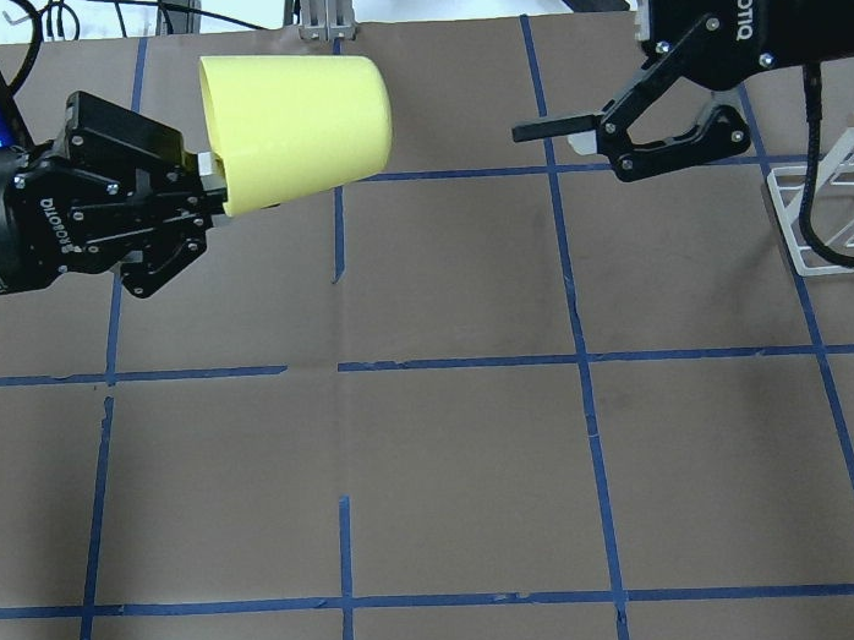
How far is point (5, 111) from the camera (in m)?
0.480
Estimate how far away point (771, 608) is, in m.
0.766
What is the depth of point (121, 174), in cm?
43.5
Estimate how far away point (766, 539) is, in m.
0.793
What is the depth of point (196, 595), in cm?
79.6
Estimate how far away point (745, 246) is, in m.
0.912
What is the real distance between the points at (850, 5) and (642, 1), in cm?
7.9
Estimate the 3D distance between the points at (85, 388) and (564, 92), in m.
0.653
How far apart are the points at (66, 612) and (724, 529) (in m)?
0.619
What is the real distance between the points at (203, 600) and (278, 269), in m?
0.362
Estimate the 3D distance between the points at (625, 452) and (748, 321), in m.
0.199
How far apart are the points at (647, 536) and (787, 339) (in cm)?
26.2
